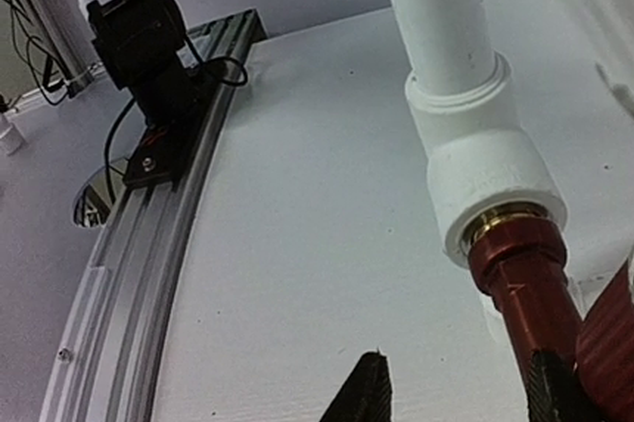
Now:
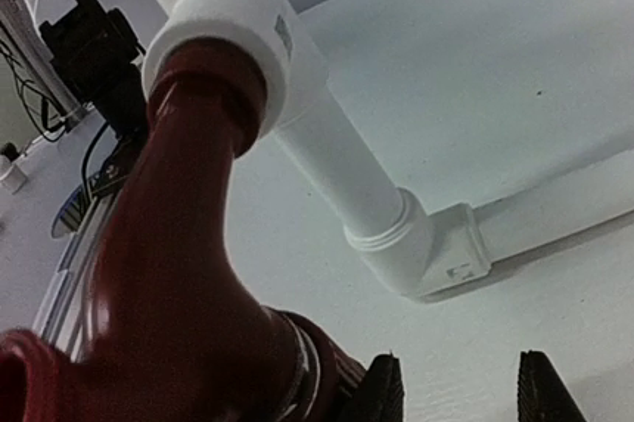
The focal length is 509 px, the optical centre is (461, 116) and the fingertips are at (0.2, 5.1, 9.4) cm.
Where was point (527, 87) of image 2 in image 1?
[595, 159]
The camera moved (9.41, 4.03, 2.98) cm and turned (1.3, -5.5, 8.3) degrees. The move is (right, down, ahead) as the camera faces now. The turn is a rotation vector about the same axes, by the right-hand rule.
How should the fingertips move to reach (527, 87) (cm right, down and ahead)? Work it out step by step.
In image 1: (595, 159)
Lens distortion: small
Corrected for the turn = (595, 159) rotated by (-1.3, 5.5, -8.3) degrees = (655, 148)
Disparity in x = 655 - 527 = 128 px
Pixels from centre = 655 - 461 = 194 px
Depth = (focal length · move right - pixels from centre · move ahead) / disparity = (509 · 9.41 - 194 · 2.98) / 128 = (4789.69 - 578.12) / 128 = 4211.57 / 128 = 32.9 cm
Right of the camera = (x - centre x) · depth / focal length = (527 - 461) · 32.9 / 509 = 4.3 cm
Down from the camera = (y - centre y) · depth / focal length = (87 - 116) · 32.9 / 509 = -1.9 cm
Offset = (right, down, depth) - fingertips = (4.3, -1.9, 32.9) - (0.2, 5.1, 9.4) = (4.1, -7.0, 23.5) cm
Between the fingers? no
